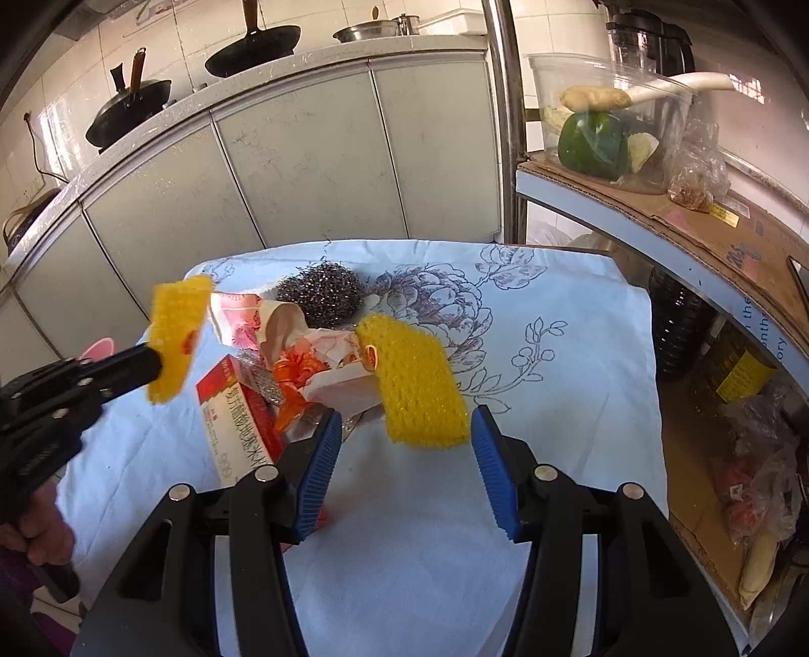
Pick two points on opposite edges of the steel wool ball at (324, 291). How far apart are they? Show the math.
Actual size: about 4.7 cm
Endpoints: (304, 316), (345, 267)
Size in pixels = sqrt((345 - 304)^2 + (316 - 267)^2) = 64 px
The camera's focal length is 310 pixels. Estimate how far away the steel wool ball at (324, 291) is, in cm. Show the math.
Distance from the camera = focal length * actual size / size in pixels = 310 * 4.7 / 64 = 22.8 cm
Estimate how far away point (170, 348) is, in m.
0.14
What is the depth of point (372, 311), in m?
0.26
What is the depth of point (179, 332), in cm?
14.0
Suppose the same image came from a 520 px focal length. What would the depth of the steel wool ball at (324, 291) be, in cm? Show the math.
Distance from the camera = focal length * actual size / size in pixels = 520 * 4.7 / 64 = 38.2 cm
